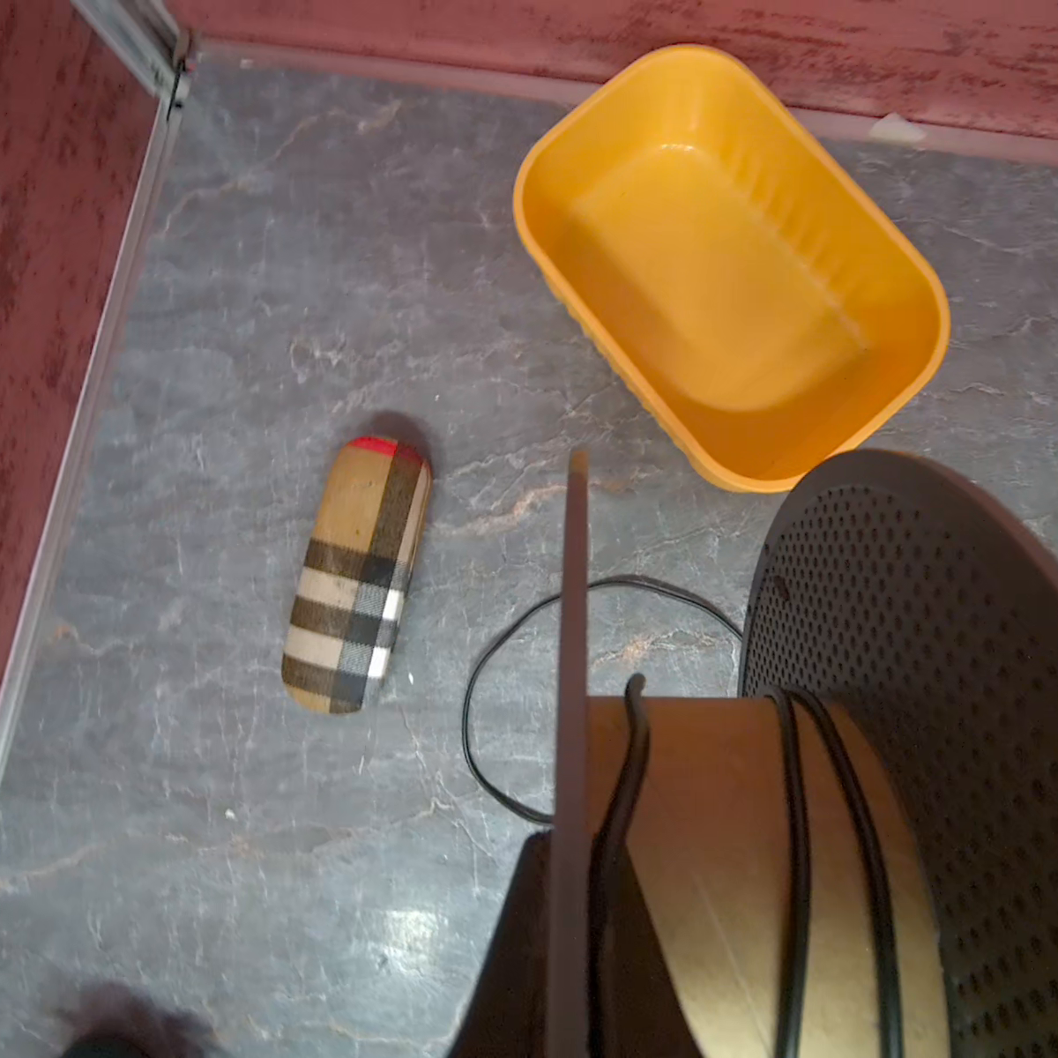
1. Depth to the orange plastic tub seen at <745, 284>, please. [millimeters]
~398 millimeters.
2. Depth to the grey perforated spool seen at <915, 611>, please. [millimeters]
~107 millimeters.
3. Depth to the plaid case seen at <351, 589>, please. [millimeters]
~353 millimeters.
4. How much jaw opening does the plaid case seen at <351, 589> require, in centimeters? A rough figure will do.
~6 centimeters.
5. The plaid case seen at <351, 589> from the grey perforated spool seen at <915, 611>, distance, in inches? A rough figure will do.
~12 inches.
